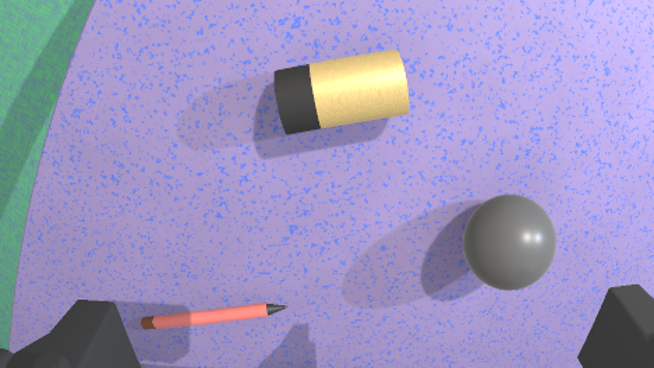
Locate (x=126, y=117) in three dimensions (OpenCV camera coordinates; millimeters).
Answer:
(-116, -39, 230)

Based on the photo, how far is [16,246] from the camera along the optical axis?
3.732 ft

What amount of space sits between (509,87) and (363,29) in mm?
89

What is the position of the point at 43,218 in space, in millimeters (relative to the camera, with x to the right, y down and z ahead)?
(-198, 22, 257)

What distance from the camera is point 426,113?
23.3 cm

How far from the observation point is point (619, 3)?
201mm

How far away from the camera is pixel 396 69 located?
0.193 m

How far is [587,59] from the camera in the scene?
0.714 feet

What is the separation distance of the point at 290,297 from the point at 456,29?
0.657ft

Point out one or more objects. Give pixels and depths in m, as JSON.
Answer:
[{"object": "pen", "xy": [211, 315], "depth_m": 0.285}, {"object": "battery", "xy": [340, 91], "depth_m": 0.195}, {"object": "ball", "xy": [509, 241], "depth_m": 0.213}]

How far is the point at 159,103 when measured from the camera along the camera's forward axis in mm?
227

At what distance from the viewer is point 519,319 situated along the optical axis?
30.6 cm

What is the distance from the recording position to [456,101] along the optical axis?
23.0cm
